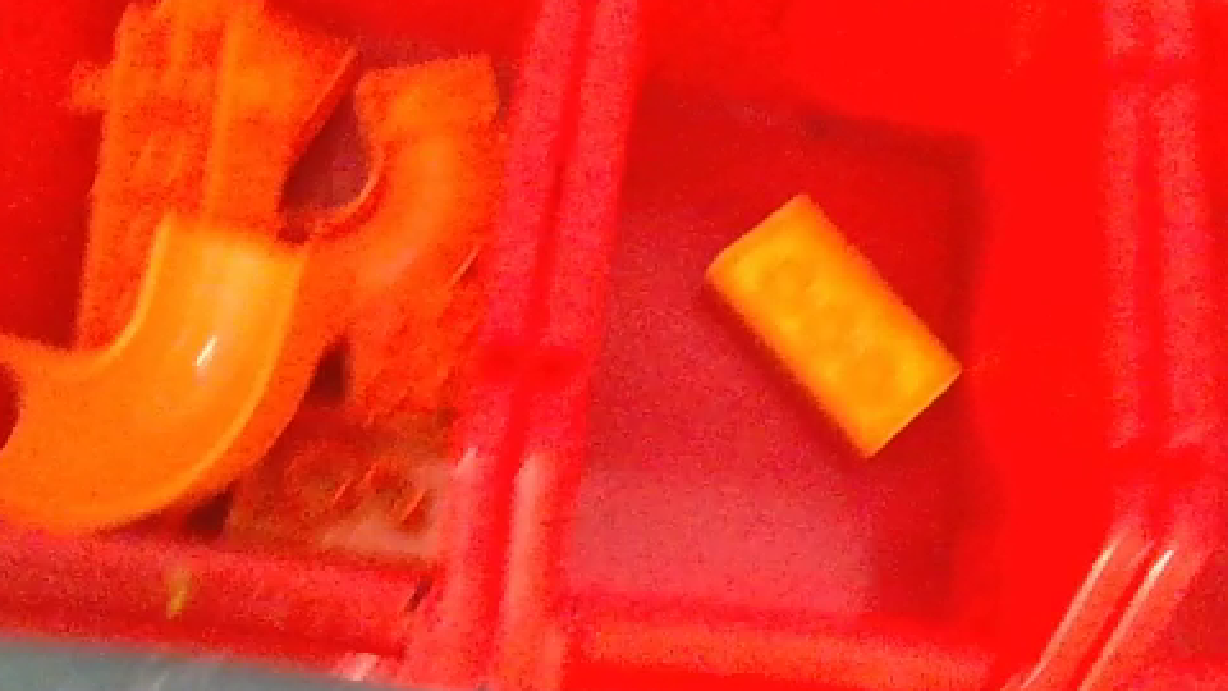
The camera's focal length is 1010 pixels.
Camera-wise, the small yellow plastic brick at (807, 293) or the orange lego at (216, 90), which is closer? Answer in a sentence.
Of the small yellow plastic brick at (807, 293) and the orange lego at (216, 90), the shallower in depth is the orange lego.
Width across the small yellow plastic brick at (807, 293), please. Answer in centimetres. Answer in a sentence.
The span of the small yellow plastic brick at (807, 293) from edge to edge is 3.4 cm.
How long is the small yellow plastic brick at (807, 293) in actual size in centimetres? Answer in a sentence.
The estimate for the length of the small yellow plastic brick at (807, 293) is 6.4 cm.
